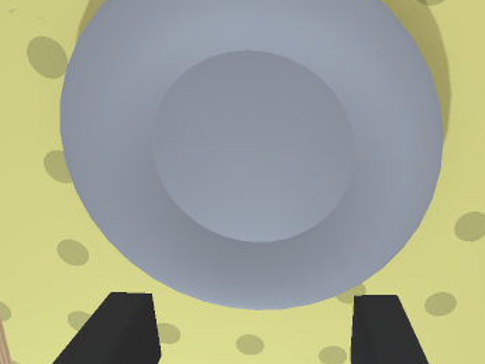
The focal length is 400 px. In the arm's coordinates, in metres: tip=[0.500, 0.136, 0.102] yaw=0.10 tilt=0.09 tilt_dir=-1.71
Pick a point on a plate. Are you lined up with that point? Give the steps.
Plate: pixel (251, 127)
Going straight down, the gripper lands at: (284, 145)
Offset right in the picture: about -0.016 m
Offset up in the picture: about 0.010 m
Picture right, in the arm's axes = (cos(yaw), sin(yaw)) = (cos(0.10), sin(0.10)) = (0.995, 0.100)
Picture up, in the arm's axes = (-sin(yaw), cos(yaw)) = (-0.100, 0.995)
Move = offset right * picture right + offset up * picture up = -0.016 * (0.995, 0.100) + 0.010 * (-0.100, 0.995) = (-0.017, 0.008) m
Goal = tip + move = (0.500, 0.136) + (-0.017, 0.008) = (0.483, 0.144) m
Distance to move = sqrt((-0.017)^2 + 0.008^2) = 0.019 m
Lined up (within 0.02 m)? 0.019 < 0.02, so yes
